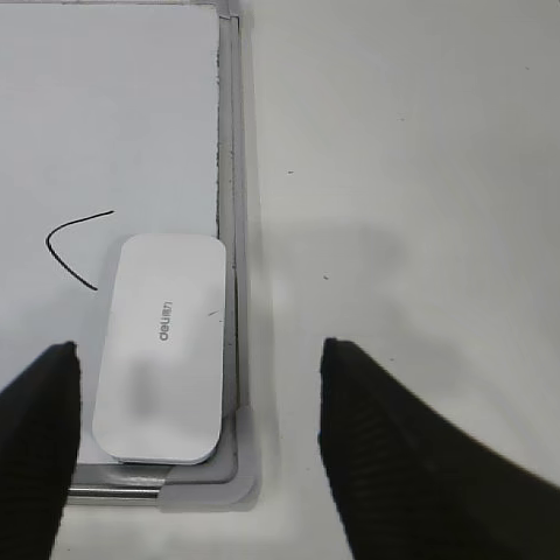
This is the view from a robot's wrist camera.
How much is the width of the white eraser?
I'd estimate 6.1 centimetres.
